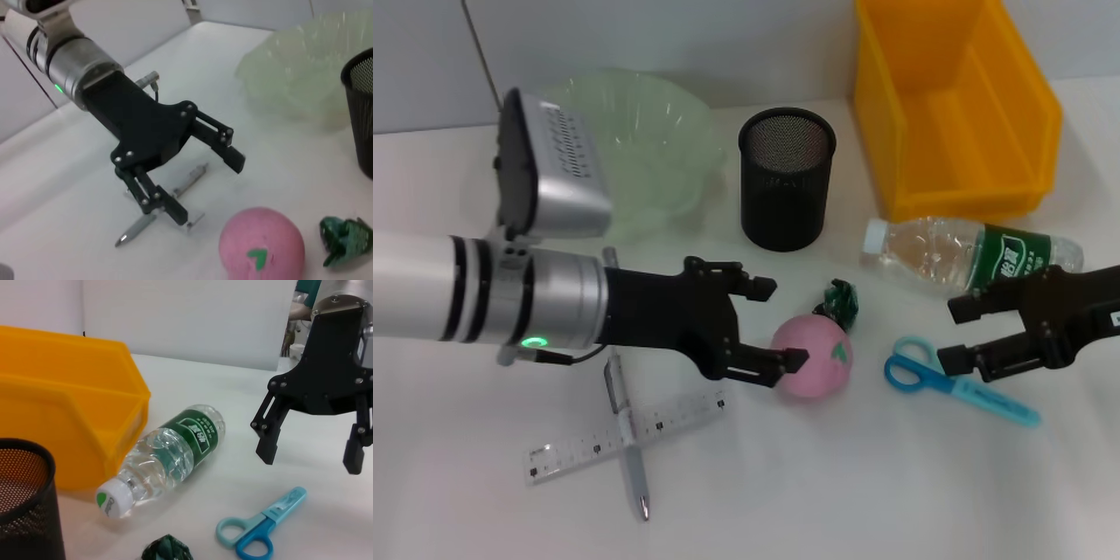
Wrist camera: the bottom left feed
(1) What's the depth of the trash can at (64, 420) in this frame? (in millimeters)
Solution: The trash can at (64, 420) sits about 308 mm away.
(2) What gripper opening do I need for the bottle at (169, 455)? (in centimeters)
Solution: It's about 6.1 cm across.
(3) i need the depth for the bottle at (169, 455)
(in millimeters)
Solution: Approximately 346 mm.
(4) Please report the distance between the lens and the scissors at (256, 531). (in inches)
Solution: Estimated at 12.8 in.
